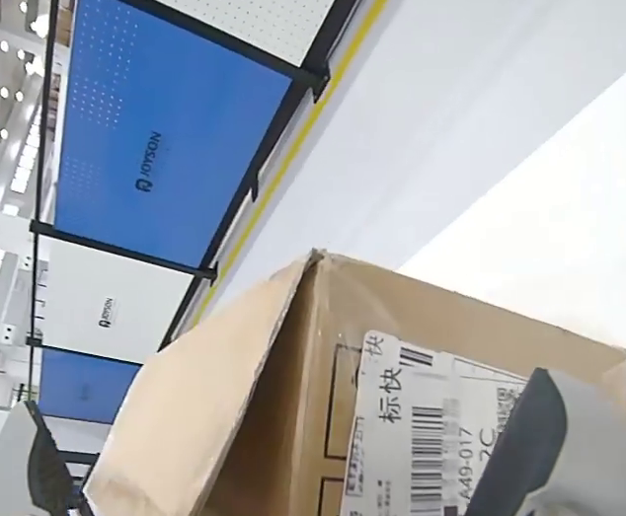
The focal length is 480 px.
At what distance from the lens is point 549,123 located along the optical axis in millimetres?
1131

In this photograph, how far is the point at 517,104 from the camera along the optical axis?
1240mm

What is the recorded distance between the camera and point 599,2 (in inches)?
43.33

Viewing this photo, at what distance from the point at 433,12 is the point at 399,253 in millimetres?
821

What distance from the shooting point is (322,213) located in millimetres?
2090

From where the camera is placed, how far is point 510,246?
0.296m

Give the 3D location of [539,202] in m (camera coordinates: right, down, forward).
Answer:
(0.131, -0.029, 0.287)

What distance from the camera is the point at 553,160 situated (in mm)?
288

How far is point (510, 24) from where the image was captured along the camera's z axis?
4.402 ft

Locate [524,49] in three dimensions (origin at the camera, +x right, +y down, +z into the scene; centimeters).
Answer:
(52.0, -50.3, 127.3)

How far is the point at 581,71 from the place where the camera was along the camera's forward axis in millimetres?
1094

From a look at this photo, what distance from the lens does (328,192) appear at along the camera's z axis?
209.0 cm

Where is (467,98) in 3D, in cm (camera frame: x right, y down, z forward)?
(42.4, -42.8, 141.9)
